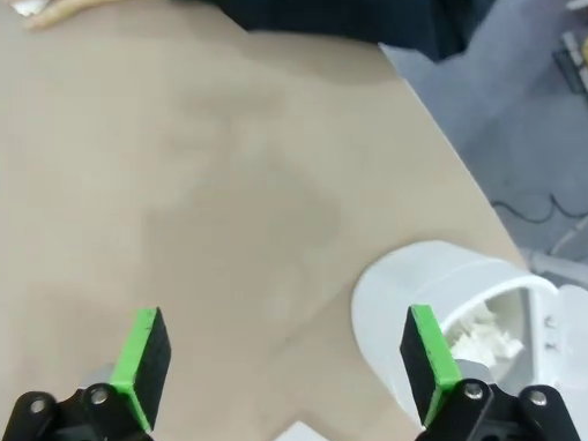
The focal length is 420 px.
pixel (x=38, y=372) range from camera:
32.3 centimeters
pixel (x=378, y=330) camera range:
30.6 centimeters
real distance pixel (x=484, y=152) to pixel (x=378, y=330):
126.4 centimeters
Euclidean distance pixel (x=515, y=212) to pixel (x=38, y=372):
155.1 centimeters
